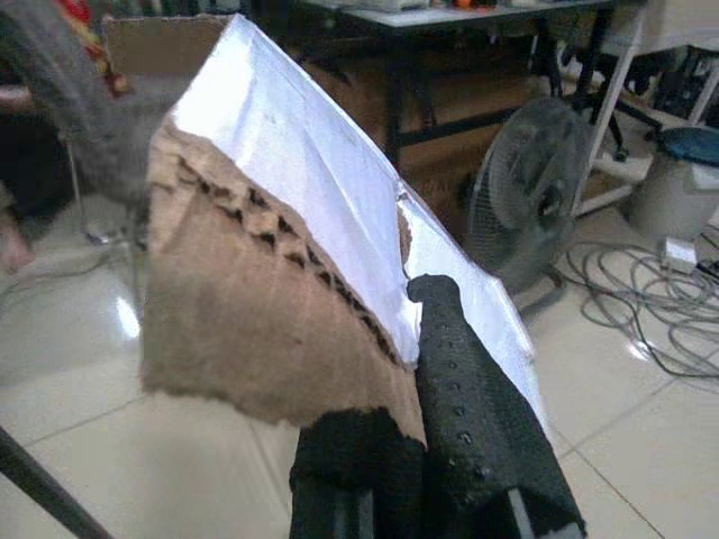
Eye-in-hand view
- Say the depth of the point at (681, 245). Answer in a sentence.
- The point at (681, 245) appears at a camera distance of 137.3 centimeters.
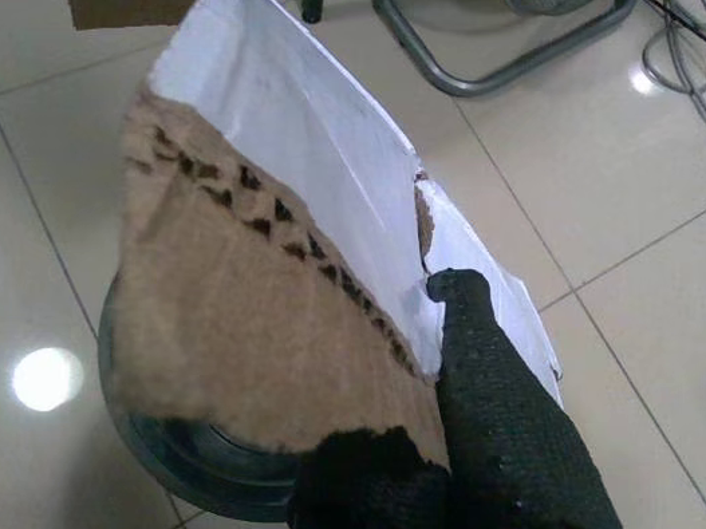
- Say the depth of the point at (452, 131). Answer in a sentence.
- The point at (452, 131) appears at a camera distance of 74.8 centimeters.
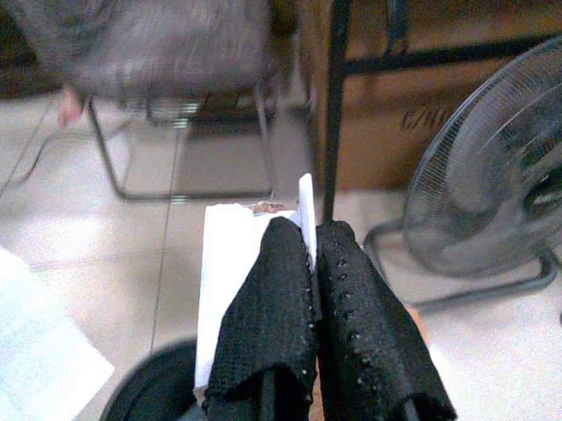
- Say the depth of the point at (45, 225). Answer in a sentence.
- The point at (45, 225) appears at a camera distance of 97.6 centimeters.
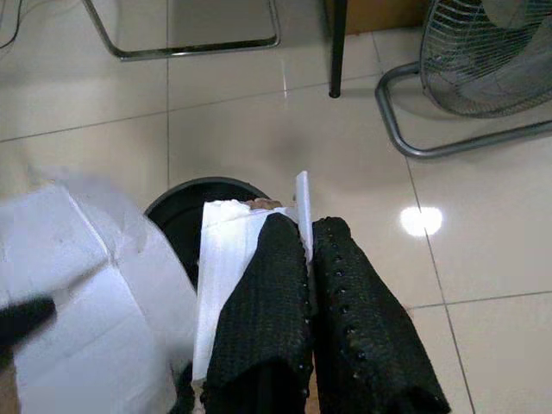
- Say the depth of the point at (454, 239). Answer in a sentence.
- The point at (454, 239) appears at a camera distance of 70.5 centimeters.
